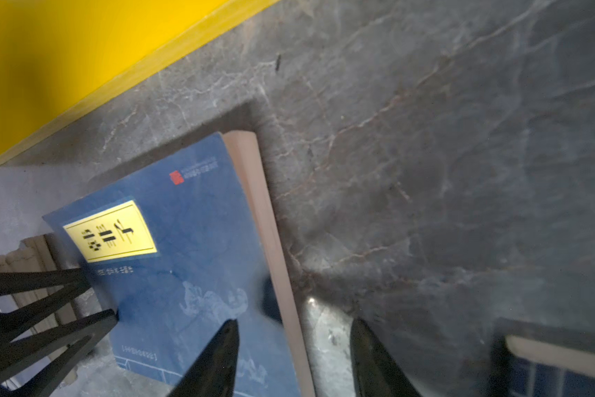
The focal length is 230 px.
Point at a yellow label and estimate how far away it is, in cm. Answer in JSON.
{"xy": [113, 235], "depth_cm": 14.6}
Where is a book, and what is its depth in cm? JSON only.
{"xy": [171, 239], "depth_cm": 12.1}
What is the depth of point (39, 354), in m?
0.142
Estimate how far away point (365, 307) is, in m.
0.093
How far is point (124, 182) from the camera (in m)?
0.124
